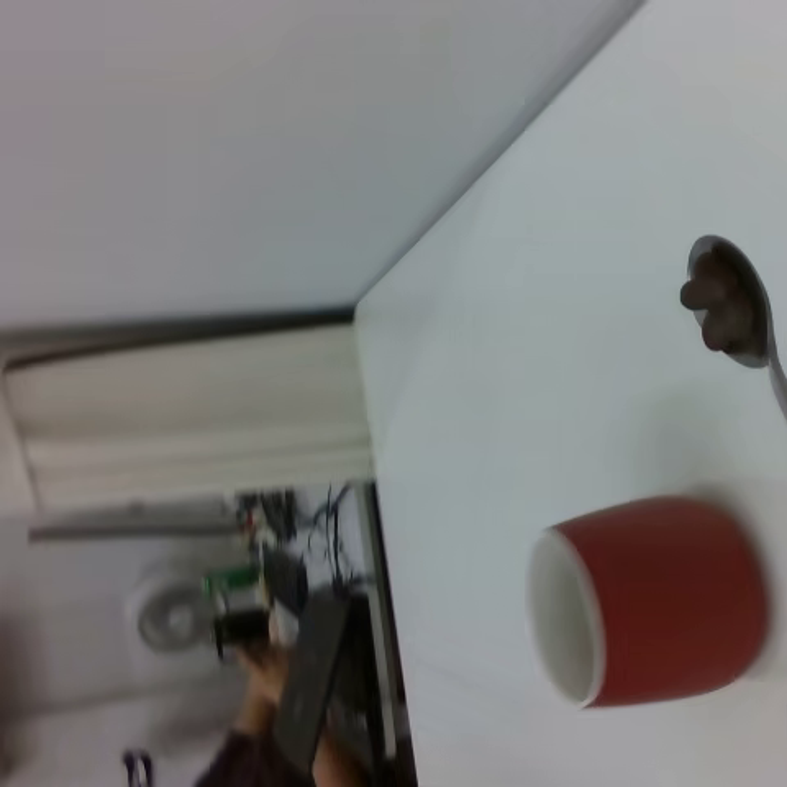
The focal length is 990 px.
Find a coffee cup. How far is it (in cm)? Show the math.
Pixel: (681, 599)
Edges: (534, 629), (762, 575)
Apparent size = √((762 − 534)² + (629 − 575)²) = 234 px
True size ≈ 10.6 cm
Distance from the camera = focal length × true size / apparent size = 990 × 10.6 / 234 = 44.8 cm
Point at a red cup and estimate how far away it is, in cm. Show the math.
Pixel: (648, 599)
Edges: (533, 629), (765, 575)
Apparent size = √((765 − 533)² + (629 − 575)²) = 238 px
True size ≈ 10.8 cm
Distance from the camera = focal length × true size / apparent size = 990 × 10.8 / 238 = 44.9 cm
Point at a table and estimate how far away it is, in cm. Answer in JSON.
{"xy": [656, 181], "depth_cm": 48.1}
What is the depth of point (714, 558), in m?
0.43
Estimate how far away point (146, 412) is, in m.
1.01
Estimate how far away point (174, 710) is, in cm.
310.8
